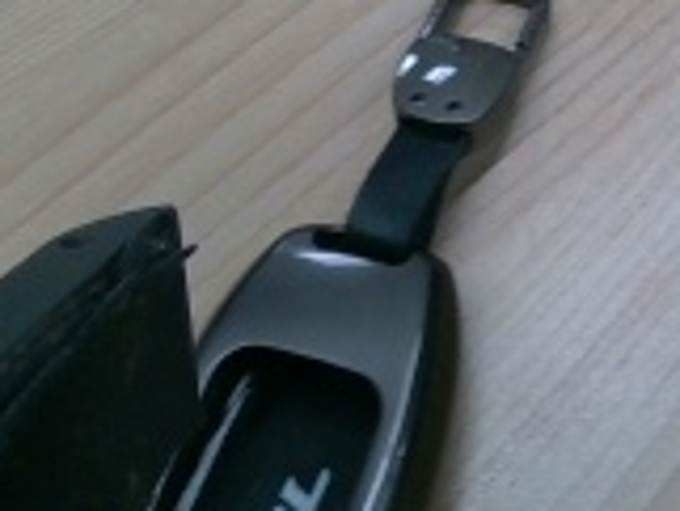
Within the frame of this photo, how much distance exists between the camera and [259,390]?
13.6 cm

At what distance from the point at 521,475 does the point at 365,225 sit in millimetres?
44

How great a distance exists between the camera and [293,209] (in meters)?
0.17

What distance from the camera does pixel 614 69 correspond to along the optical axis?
16.3cm

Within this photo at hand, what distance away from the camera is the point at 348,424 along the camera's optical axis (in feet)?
0.43

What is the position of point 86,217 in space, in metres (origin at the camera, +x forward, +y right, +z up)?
(0.173, -0.044, 0.007)

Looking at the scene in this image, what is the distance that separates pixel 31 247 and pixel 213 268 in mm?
34

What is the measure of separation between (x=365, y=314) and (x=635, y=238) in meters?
0.05

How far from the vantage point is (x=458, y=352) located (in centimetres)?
13.4

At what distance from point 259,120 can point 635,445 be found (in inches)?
3.53

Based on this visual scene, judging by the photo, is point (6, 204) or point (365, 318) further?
point (6, 204)

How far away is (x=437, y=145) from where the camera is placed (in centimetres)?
15.2

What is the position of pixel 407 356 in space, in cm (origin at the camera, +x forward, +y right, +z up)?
(13.0, 1.0, -1.4)

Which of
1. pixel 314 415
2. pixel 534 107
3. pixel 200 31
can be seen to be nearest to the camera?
pixel 314 415

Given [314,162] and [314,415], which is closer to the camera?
[314,415]

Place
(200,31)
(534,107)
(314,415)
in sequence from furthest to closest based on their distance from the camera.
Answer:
(200,31), (534,107), (314,415)

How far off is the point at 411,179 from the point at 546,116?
0.106 ft

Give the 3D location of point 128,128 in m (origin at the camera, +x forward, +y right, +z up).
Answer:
(0.181, -0.039, 0.024)

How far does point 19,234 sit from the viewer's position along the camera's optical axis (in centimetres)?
17.5

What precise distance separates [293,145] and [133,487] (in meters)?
0.09

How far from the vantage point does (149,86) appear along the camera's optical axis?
18.4 cm

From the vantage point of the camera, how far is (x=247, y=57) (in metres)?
0.18
